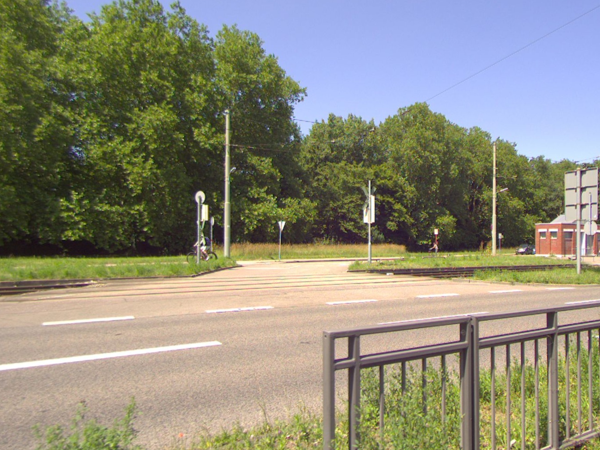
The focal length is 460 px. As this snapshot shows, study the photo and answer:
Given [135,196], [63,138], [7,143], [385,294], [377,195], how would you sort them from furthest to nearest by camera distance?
1. [377,195]
2. [135,196]
3. [63,138]
4. [7,143]
5. [385,294]

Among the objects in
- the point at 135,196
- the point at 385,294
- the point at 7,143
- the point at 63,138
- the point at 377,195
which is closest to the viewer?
the point at 385,294

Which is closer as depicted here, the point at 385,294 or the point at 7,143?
the point at 385,294

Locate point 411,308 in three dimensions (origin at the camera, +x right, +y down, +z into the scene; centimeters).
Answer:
(245, 176, 974)

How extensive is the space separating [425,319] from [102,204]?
31362 mm

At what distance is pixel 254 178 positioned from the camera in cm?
4623

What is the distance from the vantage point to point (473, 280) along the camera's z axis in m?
16.2

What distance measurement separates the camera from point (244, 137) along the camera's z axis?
4811 centimetres

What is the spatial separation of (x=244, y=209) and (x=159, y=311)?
31147 mm

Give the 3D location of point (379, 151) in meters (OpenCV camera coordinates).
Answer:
(12.35, -10.80, 69.64)

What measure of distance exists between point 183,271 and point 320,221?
144ft

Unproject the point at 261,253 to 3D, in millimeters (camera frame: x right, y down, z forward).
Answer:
(-2821, 2015, 34703)

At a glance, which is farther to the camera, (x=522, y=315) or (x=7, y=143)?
(x=7, y=143)

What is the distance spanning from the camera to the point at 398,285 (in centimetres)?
1417

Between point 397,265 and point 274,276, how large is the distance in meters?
8.81

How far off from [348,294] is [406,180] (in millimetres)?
55465

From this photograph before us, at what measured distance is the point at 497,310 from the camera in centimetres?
938

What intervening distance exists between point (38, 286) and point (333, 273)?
399 inches

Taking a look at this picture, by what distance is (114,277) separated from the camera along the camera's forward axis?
17.3 metres

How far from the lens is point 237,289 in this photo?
12968 mm

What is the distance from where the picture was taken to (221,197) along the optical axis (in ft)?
134

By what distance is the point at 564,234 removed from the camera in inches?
1718

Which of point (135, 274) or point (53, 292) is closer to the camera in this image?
point (53, 292)
